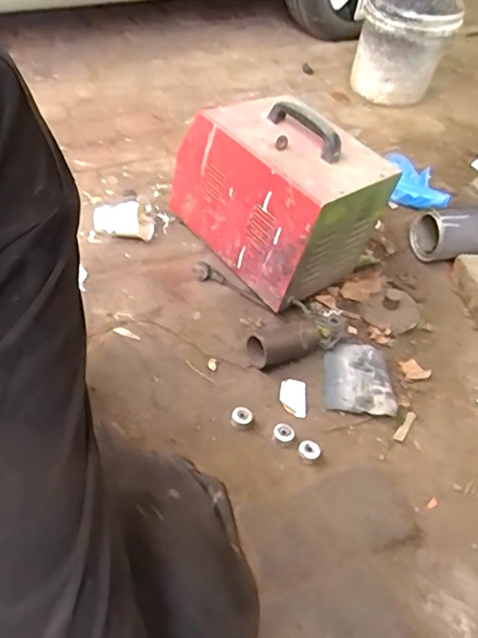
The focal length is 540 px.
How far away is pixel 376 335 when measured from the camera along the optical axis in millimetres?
1019

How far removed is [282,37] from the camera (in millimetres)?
1906

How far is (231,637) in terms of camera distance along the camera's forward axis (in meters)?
0.279

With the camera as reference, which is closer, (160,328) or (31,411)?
(31,411)

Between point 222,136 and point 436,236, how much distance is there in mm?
494

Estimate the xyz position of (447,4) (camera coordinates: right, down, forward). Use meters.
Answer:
(0.524, -0.794, 1.404)

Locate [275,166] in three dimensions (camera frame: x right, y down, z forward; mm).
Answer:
(58, -242, 866)

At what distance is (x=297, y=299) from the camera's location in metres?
0.994

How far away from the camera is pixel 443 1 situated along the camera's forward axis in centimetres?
141.9

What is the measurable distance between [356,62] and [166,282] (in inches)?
40.46

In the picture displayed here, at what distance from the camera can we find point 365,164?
892mm

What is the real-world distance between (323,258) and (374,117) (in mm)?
837

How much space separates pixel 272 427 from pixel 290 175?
1.289 feet

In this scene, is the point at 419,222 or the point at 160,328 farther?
the point at 419,222

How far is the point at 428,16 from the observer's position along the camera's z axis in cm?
131.5

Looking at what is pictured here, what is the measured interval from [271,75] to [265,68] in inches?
3.40

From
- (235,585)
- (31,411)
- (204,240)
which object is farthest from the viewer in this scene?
(204,240)

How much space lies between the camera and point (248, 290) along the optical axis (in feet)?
3.386

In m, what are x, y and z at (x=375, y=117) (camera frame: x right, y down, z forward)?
(0.390, -0.580, 1.588)

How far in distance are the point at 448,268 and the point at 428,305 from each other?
81 mm

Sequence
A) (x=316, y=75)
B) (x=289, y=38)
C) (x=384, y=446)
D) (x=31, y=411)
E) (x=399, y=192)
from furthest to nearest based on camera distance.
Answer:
1. (x=289, y=38)
2. (x=316, y=75)
3. (x=399, y=192)
4. (x=384, y=446)
5. (x=31, y=411)

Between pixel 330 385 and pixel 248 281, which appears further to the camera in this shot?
pixel 248 281

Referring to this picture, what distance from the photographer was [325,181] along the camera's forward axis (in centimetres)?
86.4
